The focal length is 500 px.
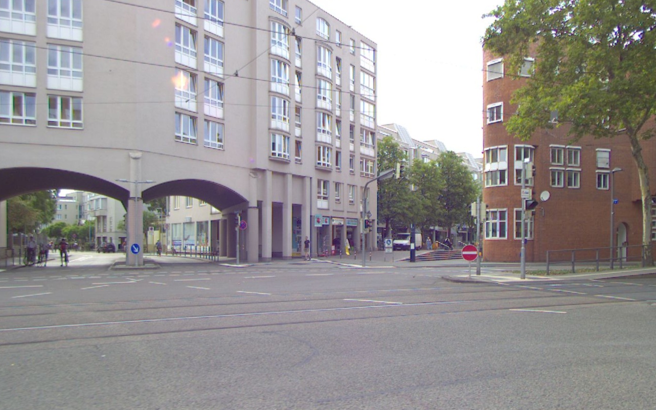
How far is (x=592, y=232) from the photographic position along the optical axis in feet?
143

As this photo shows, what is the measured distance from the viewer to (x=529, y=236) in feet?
136

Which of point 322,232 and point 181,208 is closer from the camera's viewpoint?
point 322,232

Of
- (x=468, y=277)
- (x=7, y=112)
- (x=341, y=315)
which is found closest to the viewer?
(x=341, y=315)

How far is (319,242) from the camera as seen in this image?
44.4 meters

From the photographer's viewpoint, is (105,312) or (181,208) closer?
(105,312)

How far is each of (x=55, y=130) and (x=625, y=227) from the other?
4508cm

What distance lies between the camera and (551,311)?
398 inches

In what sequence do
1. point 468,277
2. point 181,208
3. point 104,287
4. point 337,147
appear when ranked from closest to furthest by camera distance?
point 104,287 → point 468,277 → point 337,147 → point 181,208

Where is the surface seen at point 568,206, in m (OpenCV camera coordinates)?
(19.97, 0.18, 42.81)

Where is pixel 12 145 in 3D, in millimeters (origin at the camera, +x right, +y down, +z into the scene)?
(-16972, -3033, 26643)

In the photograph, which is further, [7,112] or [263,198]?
[263,198]

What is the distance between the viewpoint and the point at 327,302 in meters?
11.2

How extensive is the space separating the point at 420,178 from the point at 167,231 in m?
34.4

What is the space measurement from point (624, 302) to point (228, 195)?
105ft

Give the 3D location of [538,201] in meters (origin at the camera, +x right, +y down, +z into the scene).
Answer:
(16.97, -0.25, 41.60)

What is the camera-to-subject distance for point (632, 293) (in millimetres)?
13588

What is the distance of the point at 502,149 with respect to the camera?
135 ft

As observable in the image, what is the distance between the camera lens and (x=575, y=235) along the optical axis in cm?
4298

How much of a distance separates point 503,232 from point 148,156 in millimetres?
27498

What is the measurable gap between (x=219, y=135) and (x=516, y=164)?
23.3 m

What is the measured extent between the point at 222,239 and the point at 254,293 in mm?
35953

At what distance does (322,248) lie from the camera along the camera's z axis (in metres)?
43.5
